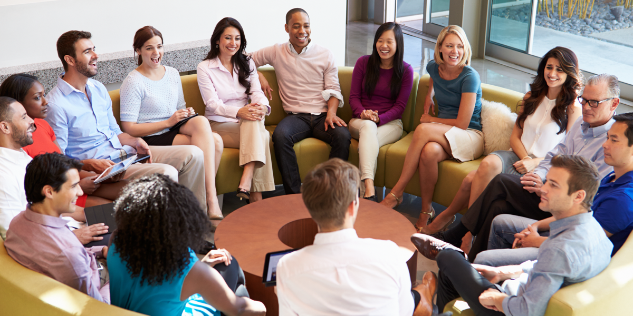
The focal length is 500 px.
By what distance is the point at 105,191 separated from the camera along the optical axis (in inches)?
110

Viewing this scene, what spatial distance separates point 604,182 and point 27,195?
7.93 ft

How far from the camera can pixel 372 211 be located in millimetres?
2705

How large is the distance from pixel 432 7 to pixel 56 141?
7236mm

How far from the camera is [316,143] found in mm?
3629

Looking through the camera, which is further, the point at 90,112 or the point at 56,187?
the point at 90,112

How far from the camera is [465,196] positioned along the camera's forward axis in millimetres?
3061

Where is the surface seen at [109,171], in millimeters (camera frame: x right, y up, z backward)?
(-1140, -77, -2742)

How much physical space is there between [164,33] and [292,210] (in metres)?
3.10

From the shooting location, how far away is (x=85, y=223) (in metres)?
2.56

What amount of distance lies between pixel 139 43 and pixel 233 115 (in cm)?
78

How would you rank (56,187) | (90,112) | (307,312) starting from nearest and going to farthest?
(307,312), (56,187), (90,112)

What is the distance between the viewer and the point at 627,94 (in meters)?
5.58

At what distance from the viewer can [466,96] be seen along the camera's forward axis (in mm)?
3275

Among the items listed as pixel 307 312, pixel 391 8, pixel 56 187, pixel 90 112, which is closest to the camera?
pixel 307 312

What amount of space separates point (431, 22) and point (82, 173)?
7.29 meters

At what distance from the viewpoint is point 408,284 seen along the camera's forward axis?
150 cm

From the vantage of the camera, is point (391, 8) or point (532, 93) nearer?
point (532, 93)

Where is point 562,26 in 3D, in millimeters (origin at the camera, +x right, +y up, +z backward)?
(3303, 1773, -6668)

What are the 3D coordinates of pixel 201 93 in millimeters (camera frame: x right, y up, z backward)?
(-842, 474, -3646)

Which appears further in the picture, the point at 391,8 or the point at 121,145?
the point at 391,8

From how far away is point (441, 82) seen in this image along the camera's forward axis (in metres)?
3.43

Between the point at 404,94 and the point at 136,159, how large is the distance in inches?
75.3
